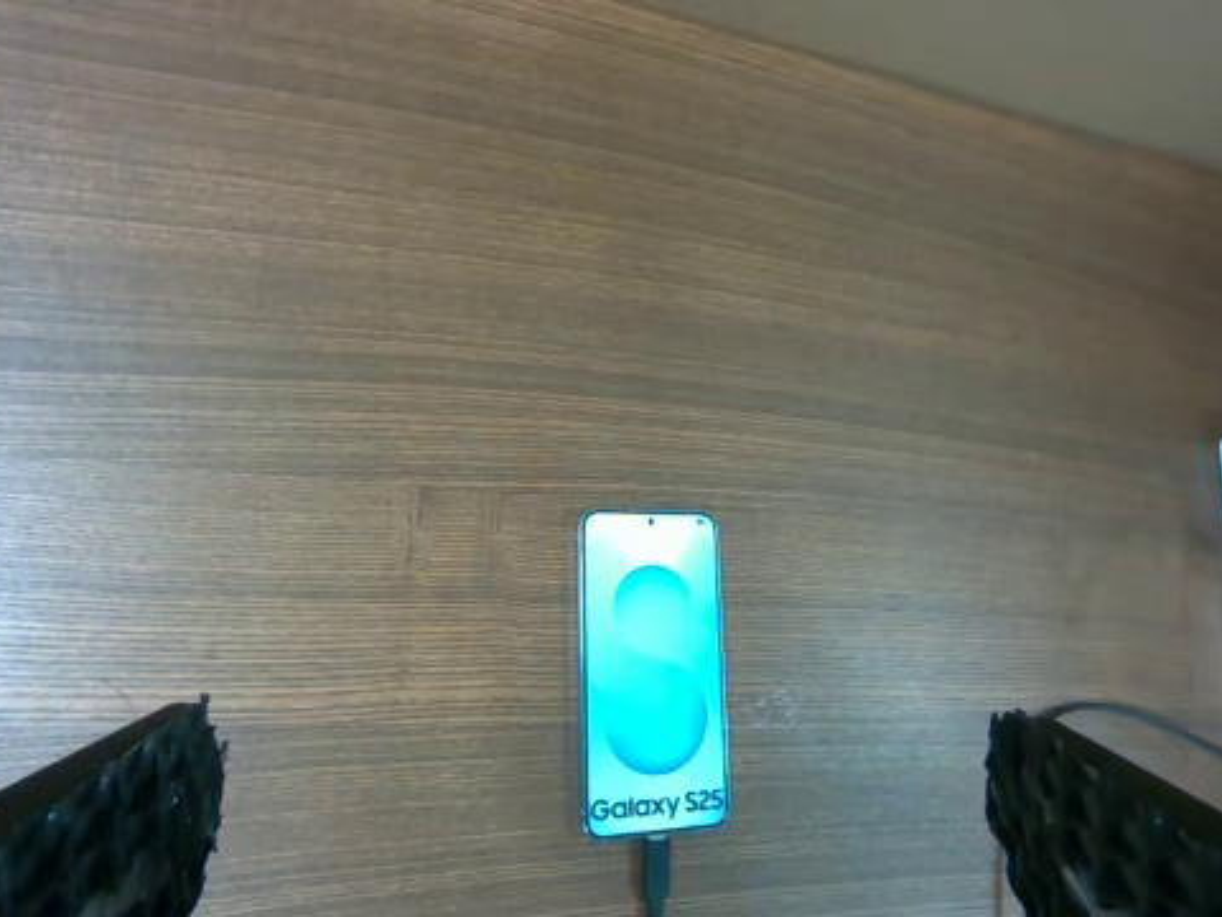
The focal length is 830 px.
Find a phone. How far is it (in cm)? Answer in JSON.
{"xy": [650, 551], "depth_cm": 39.4}
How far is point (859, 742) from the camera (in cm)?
42.1
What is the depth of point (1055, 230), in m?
0.547
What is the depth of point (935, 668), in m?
0.446
